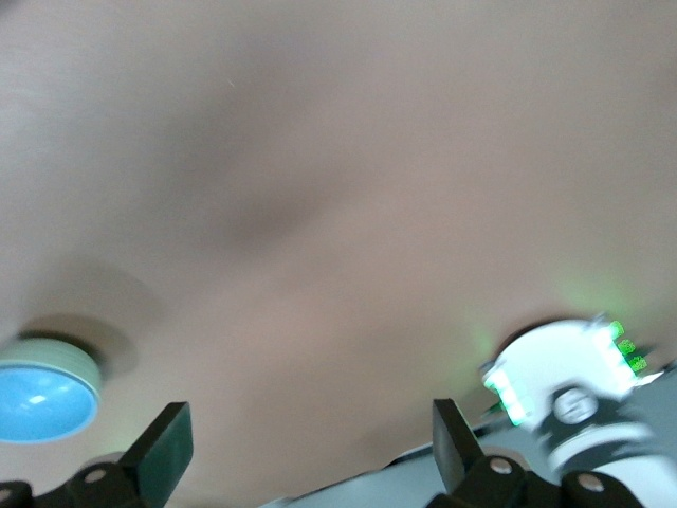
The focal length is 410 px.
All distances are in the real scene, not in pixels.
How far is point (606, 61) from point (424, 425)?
60.9cm

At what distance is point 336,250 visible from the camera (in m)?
0.45

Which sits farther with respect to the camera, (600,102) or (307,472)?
(307,472)

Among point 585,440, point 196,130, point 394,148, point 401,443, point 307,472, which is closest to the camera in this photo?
point 196,130

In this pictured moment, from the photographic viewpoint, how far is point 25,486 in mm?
99

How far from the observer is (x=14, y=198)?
373mm

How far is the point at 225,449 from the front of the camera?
72.1cm

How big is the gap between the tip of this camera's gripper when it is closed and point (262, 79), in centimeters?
26.2

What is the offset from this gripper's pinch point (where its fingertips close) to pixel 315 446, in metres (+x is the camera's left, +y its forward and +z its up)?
(0.035, 0.576, -0.286)

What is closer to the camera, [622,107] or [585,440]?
[622,107]

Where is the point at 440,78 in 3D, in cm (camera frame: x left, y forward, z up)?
(-8.1, 33.4, 14.5)

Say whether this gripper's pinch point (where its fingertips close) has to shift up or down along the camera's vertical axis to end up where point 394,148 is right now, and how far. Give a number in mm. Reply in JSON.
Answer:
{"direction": "up", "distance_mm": 157}

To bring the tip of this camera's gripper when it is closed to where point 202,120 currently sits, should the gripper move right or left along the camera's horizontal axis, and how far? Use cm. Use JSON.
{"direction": "left", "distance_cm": 10.6}

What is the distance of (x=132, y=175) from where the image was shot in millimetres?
369

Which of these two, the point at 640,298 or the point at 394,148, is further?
the point at 640,298

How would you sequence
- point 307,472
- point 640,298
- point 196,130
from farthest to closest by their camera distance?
point 307,472 → point 640,298 → point 196,130

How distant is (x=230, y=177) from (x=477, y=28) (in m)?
0.24

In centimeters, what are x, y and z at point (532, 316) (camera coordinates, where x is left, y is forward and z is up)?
(-25.8, 54.9, -8.3)

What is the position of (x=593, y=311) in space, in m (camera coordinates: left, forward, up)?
(-0.344, 0.552, -0.076)

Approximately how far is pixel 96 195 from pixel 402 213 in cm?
29.4

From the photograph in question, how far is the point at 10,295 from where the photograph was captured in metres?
0.45

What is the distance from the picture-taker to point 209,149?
35.9cm

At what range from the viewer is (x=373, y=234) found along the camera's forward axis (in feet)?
1.43

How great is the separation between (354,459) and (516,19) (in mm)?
761

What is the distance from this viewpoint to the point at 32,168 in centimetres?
35.7

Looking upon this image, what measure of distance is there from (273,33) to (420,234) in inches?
9.44

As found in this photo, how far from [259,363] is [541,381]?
14.88 inches
